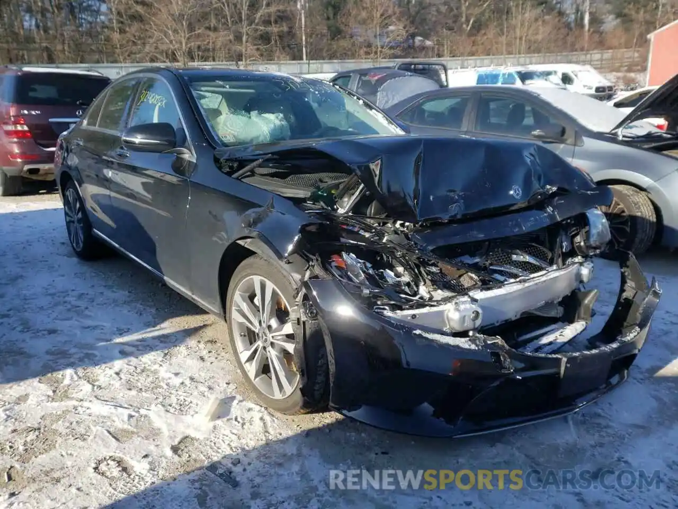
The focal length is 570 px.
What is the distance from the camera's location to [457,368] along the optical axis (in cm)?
228

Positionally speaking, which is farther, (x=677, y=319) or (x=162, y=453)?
(x=677, y=319)

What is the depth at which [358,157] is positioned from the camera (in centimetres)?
277

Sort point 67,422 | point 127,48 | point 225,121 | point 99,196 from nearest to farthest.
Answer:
point 67,422
point 225,121
point 99,196
point 127,48

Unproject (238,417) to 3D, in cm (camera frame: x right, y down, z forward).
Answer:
(-51, 83, 293)

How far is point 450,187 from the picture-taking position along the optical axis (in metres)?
2.74

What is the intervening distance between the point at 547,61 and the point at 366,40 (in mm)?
11211

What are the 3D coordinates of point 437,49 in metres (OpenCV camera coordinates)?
(7.13, -14.81, 41.38)

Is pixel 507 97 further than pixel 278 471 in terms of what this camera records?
Yes

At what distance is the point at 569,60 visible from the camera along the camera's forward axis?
115 ft

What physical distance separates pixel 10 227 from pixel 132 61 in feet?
84.1

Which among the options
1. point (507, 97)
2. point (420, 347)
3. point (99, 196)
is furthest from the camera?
point (507, 97)

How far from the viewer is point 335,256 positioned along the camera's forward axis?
2.63m

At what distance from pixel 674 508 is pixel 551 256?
4.25 feet

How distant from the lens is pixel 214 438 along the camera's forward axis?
2.76 m

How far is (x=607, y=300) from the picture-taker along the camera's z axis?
4.29 metres

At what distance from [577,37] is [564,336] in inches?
1871

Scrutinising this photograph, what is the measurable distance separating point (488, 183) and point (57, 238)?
507 cm

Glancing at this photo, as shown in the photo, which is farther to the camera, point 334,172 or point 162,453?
point 334,172

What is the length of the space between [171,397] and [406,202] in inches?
65.8

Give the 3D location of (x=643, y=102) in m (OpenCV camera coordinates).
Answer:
(2.74, -1.37, 5.16)

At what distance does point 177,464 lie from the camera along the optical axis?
102 inches

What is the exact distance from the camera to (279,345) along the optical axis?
2887mm
